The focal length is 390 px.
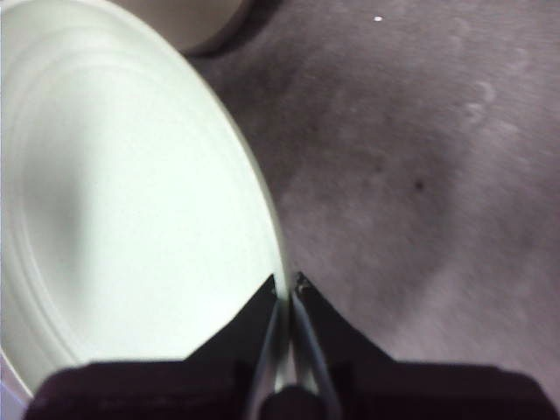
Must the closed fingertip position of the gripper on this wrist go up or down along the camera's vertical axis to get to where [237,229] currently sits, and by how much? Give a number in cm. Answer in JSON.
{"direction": "up", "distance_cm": 1.8}

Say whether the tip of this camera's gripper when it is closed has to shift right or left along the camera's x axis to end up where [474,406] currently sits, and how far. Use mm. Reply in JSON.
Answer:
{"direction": "right", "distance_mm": 26}

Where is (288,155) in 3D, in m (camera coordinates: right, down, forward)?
(0.001, -0.032, 0.236)

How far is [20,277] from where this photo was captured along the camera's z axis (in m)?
0.206

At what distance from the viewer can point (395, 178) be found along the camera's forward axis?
0.699ft

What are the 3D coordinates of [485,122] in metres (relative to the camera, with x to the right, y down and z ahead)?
(0.100, -0.043, 0.200)

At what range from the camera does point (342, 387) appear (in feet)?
0.217

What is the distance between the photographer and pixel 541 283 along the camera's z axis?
0.183 metres

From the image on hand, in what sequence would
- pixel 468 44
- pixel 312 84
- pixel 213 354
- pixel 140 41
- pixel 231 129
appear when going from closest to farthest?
pixel 213 354 → pixel 231 129 → pixel 140 41 → pixel 468 44 → pixel 312 84

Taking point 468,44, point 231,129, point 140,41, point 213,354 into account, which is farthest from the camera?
point 468,44

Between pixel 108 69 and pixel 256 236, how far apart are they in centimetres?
8.7

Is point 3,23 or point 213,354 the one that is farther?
point 3,23

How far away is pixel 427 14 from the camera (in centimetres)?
21.9

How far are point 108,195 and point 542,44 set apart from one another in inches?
8.70

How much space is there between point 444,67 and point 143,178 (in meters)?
0.164

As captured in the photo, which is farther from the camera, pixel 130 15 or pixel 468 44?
pixel 468 44

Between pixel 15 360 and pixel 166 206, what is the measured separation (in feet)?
0.404

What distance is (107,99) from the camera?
0.160 metres

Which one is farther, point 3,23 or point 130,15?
point 3,23

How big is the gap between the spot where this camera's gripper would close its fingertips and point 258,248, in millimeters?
17

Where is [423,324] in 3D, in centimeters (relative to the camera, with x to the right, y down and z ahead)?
(6.9, 5.8, 19.9)

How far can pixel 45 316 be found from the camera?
206mm

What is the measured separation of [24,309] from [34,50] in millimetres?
130

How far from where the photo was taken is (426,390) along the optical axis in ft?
0.179

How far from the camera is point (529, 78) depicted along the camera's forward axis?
19.5cm

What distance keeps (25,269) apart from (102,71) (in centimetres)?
11.9

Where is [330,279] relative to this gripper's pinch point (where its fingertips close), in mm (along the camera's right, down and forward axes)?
(24, 13, 85)
